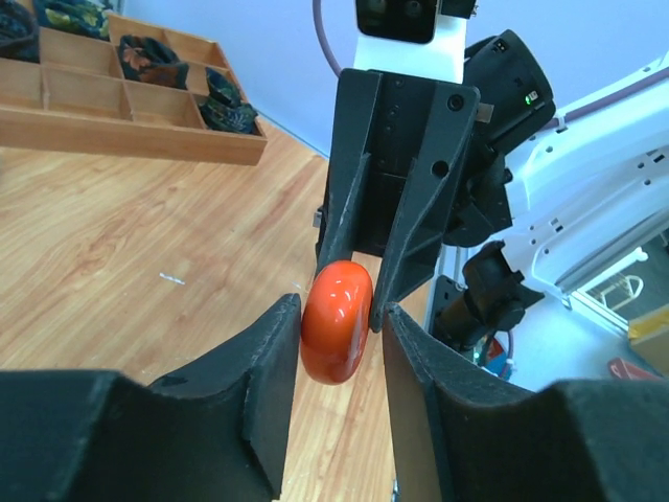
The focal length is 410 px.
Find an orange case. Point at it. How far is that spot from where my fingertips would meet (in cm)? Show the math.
Where the fingertips would meet: at (338, 305), depth ≈ 14.9 cm
Orange case: at (337, 321), depth ≈ 14.3 cm
Ahead = object depth − fingertip depth = 14.3 − 14.9 = -0.6 cm
Right of the fingertips ≈ -0.1 cm
Down from the fingertips ≈ 0.5 cm
Total distance = √(ahead² + right² + down²) = √((-0.6)² + (-0.1)² + 0.5²) = 0.8 cm
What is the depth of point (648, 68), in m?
0.319
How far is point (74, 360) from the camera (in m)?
0.332
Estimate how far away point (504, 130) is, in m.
0.281
